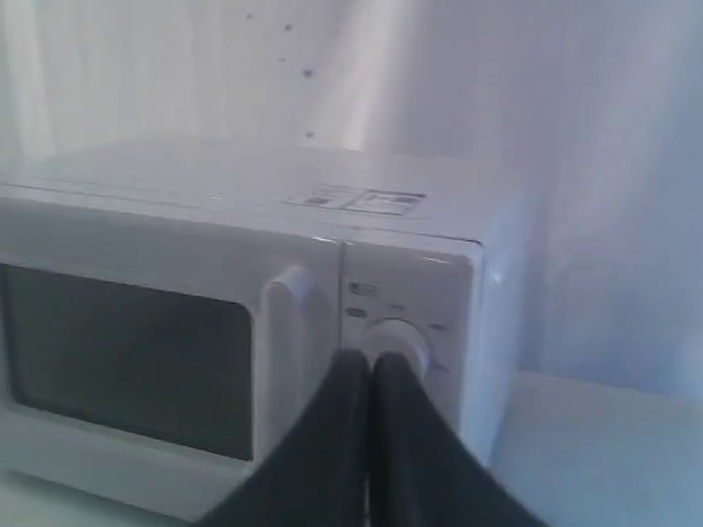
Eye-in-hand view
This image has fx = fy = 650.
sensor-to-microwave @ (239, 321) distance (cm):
43.4
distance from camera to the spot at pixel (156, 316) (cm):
46.6
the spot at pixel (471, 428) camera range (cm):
42.0
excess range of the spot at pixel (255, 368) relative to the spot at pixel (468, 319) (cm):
5.8
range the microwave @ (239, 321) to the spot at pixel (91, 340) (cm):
14.2
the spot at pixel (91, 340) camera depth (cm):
50.5
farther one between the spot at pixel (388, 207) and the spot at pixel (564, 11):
spot at pixel (564, 11)
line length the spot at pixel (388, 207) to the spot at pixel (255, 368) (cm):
14.0
